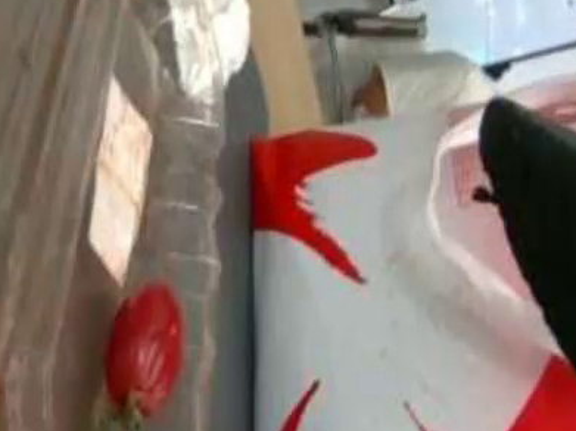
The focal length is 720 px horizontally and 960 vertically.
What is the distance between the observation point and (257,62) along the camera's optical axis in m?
0.57

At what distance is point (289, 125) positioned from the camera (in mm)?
686

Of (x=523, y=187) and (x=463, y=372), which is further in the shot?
(x=463, y=372)

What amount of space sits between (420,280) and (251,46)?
240mm

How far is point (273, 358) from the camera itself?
0.41 meters

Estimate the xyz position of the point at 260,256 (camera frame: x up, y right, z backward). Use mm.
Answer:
(-19, -19, -455)

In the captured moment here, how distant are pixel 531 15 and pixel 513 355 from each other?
10.424ft

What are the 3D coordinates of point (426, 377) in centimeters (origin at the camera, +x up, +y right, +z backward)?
(-5.5, 6.1, -35.3)

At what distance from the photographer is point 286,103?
67.5 cm

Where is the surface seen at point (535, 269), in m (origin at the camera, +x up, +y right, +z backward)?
(-0.006, 0.036, -0.118)

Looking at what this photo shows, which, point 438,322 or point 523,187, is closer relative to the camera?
point 523,187

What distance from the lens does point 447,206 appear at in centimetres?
36.4

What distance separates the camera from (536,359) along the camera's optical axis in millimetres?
334

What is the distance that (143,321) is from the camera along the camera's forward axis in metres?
0.23

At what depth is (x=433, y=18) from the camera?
11.222 ft

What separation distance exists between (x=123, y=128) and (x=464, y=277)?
156 millimetres

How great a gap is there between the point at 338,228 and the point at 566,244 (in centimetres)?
31.1

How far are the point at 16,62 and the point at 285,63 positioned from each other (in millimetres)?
511

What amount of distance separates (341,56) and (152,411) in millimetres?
2324

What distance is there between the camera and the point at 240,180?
1.545 feet
